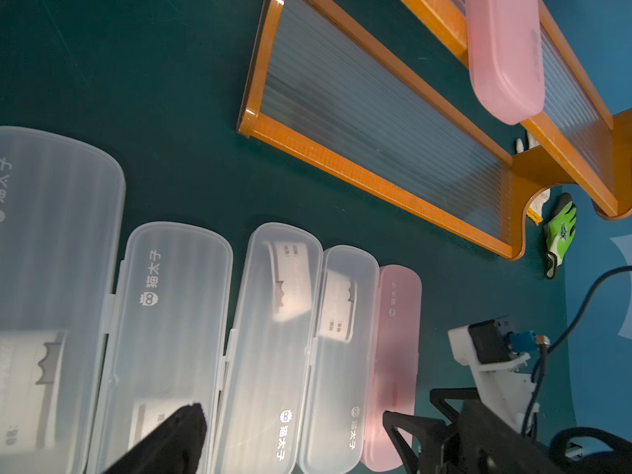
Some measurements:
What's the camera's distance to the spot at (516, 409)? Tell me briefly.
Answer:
Measured from the camera, the spot at (516, 409) is 189 mm away.
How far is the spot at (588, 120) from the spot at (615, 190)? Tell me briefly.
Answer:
The distance from the spot at (588, 120) to the spot at (615, 190) is 105 mm.
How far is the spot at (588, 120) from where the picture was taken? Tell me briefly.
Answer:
The distance between the lens and the spot at (588, 120) is 310 mm.
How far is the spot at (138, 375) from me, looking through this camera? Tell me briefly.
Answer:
In camera coordinates, the spot at (138, 375) has a depth of 191 mm.
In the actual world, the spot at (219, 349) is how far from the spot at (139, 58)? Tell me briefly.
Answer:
The spot at (219, 349) and the spot at (139, 58) are 226 mm apart.
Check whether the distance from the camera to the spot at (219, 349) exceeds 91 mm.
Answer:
Yes.
